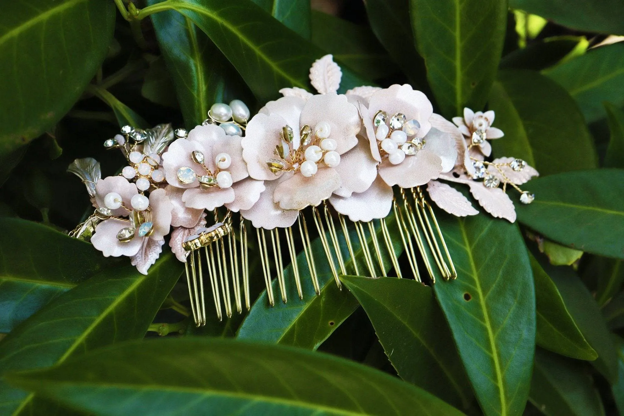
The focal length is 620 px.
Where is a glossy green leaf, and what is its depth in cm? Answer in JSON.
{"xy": [312, 306], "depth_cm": 21.4}
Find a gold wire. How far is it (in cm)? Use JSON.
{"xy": [308, 252], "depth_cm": 21.9}
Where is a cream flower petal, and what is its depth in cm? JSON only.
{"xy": [306, 189], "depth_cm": 21.0}
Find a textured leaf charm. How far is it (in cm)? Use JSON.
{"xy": [450, 199], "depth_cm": 22.5}
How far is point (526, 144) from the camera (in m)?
0.254
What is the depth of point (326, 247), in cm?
21.8
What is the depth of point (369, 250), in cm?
22.7
